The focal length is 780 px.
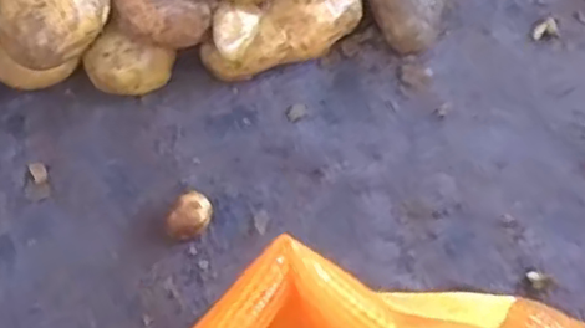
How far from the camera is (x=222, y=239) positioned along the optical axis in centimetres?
56.3

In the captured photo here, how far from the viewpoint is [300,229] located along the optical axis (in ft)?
1.876

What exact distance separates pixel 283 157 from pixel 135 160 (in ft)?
0.365

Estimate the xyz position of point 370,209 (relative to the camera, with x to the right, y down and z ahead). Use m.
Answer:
(0.055, 0.033, 0.579)

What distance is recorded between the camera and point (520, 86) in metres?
0.634

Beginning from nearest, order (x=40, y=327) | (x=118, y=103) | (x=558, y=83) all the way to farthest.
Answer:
1. (x=40, y=327)
2. (x=118, y=103)
3. (x=558, y=83)

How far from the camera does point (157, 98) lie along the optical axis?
1.927 ft

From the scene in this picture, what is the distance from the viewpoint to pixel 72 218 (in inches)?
21.65

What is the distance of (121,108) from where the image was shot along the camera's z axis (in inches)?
22.71

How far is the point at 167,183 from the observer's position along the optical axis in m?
0.570

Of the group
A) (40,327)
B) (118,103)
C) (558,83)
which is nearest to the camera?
(40,327)

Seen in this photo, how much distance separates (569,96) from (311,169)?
0.695ft

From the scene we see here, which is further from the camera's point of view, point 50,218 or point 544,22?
point 544,22

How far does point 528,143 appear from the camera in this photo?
618 millimetres

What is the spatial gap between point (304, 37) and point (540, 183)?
0.205m

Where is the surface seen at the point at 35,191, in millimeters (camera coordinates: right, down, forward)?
(-187, 21, 549)

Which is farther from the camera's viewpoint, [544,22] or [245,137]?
[544,22]

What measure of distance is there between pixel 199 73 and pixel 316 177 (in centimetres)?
12.1

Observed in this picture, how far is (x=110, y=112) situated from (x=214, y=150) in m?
0.084

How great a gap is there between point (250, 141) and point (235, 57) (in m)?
0.069

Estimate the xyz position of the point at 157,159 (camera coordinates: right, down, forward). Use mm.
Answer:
(-101, -3, 574)

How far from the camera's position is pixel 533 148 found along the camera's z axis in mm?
618
